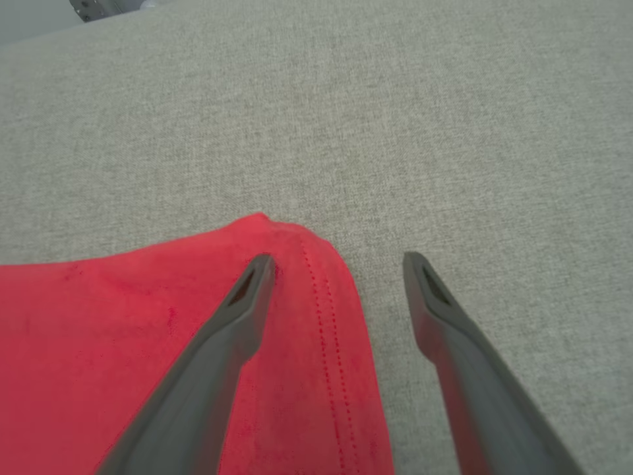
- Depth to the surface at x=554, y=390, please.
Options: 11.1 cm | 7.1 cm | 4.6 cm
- 11.1 cm
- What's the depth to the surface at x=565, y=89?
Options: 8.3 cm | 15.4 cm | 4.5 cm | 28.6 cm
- 15.4 cm
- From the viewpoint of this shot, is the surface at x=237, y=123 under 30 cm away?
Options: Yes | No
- Yes
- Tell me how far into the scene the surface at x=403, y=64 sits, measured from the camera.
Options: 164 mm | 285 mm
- 164 mm
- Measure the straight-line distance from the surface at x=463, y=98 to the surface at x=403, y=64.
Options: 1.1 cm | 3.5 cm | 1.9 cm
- 3.5 cm
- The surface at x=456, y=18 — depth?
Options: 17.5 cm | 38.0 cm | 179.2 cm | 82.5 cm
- 17.5 cm
